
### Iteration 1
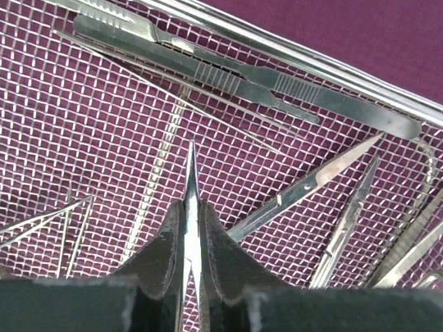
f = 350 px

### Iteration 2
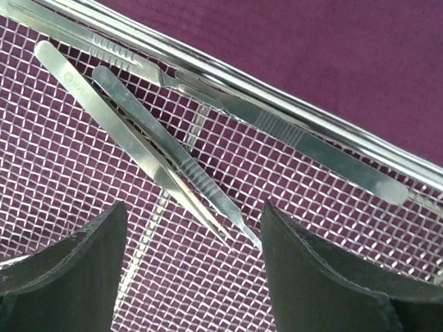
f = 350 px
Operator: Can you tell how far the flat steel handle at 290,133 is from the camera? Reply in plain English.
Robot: Relative to the camera, the flat steel handle at 290,133 sits at a depth of 16.9 centimetres.
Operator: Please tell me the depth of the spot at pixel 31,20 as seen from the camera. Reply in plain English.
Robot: The camera sees the spot at pixel 31,20 at a depth of 15.4 centimetres.
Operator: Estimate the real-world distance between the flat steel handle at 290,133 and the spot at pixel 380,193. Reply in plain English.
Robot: Taking depth into account, the flat steel handle at 290,133 and the spot at pixel 380,193 are 5.4 centimetres apart.
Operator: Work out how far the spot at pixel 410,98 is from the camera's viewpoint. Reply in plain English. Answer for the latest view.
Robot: The distance between the camera and the spot at pixel 410,98 comes out to 16.9 centimetres.
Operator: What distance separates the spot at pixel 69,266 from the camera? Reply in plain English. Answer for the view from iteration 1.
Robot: The range from the camera to the spot at pixel 69,266 is 20.6 centimetres.
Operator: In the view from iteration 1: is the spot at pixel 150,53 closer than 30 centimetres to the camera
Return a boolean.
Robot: true
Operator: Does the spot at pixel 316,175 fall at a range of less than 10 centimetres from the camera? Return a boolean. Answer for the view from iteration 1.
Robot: false
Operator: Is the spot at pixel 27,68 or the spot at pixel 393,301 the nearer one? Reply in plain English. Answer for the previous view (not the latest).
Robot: Depth-wise, of the spot at pixel 27,68 and the spot at pixel 393,301, the nearer is the spot at pixel 393,301.
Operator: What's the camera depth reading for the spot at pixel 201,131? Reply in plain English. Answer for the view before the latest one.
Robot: The depth of the spot at pixel 201,131 is 18.8 centimetres.
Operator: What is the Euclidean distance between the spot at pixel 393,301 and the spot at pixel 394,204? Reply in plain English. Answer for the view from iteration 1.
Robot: As the crow flies, the spot at pixel 393,301 to the spot at pixel 394,204 is 20.3 centimetres.
